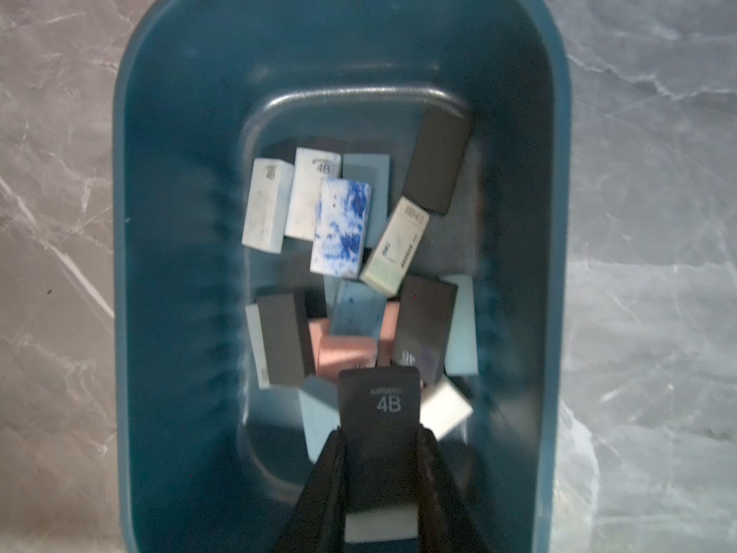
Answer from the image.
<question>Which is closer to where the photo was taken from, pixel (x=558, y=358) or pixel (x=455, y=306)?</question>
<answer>Pixel (x=558, y=358).</answer>
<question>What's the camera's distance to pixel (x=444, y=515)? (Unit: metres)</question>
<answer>0.063 m.</answer>
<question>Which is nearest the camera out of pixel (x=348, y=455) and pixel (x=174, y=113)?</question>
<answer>Pixel (x=348, y=455).</answer>
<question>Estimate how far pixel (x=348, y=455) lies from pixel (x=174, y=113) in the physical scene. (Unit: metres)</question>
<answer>0.146 m.</answer>
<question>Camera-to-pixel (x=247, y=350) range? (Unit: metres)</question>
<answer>0.185 m.</answer>
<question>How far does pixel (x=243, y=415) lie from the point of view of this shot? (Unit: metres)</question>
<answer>0.188 m.</answer>
